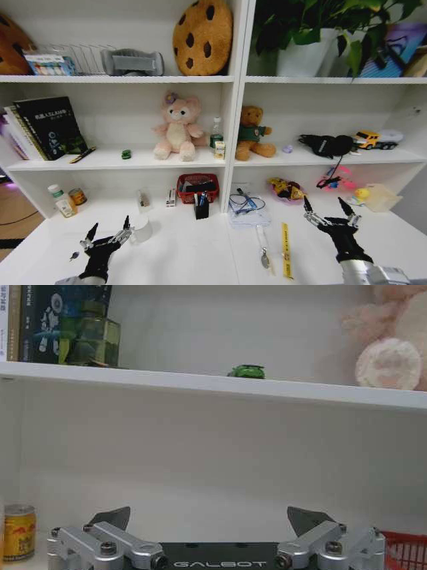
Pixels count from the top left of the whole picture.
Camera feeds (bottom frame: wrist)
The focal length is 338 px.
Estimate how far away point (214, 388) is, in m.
0.401
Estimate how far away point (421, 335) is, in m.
0.445
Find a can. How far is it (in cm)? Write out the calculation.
Location: (18, 532)
Edges: (19, 560), (20, 504)
Size in pixels = sqrt((20 - 19)**2 + (560 - 504)**2) = 56 px
Actual size ~ 9.8 cm
Depth = focal length * actual size / size in pixels = 338 * 9.8 / 56 = 59.1 cm
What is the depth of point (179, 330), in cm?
64.1
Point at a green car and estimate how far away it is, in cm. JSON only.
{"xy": [246, 371], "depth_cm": 44.3}
